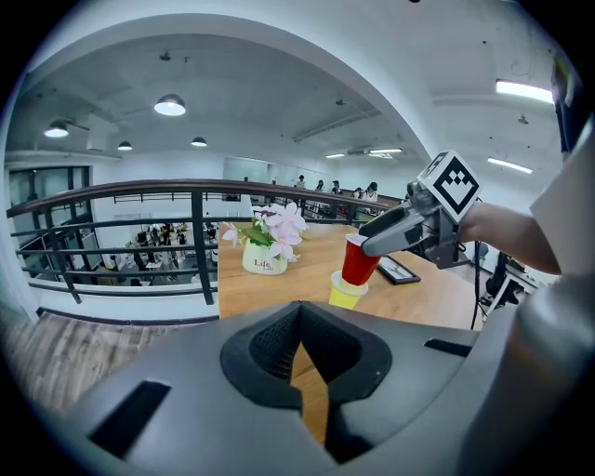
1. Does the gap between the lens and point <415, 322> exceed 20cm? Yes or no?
Yes.
